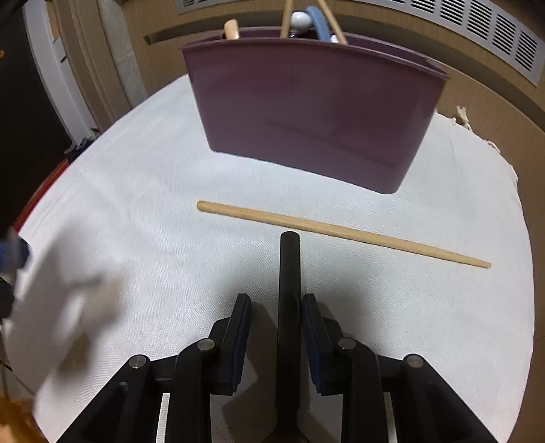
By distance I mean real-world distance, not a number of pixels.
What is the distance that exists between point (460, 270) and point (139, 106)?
0.471m

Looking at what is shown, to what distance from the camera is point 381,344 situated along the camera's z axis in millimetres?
104

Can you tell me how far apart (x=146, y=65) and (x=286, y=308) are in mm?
628

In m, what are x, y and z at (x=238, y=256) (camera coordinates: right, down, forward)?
(-0.021, 0.022, 0.142)

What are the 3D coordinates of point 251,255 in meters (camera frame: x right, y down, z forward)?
(-0.013, 0.021, 0.141)

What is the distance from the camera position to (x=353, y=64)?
0.102 metres

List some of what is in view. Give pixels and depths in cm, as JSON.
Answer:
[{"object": "wooden chopstick", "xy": [343, 233], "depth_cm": 14.5}, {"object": "purple caddy", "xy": [314, 109], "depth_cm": 13.7}, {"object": "black utensil", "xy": [290, 286], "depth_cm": 12.4}]

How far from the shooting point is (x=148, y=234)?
156mm

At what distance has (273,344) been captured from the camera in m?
0.110

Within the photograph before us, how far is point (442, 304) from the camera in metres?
0.112

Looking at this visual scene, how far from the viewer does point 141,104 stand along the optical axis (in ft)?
1.033

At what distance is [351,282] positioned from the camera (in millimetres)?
127

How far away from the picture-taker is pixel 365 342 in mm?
106

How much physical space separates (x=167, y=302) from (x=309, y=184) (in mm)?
131

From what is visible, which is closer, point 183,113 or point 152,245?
point 152,245

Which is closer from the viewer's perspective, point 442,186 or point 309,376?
point 309,376

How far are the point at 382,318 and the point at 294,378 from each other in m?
0.060

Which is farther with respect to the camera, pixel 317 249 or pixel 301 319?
pixel 317 249
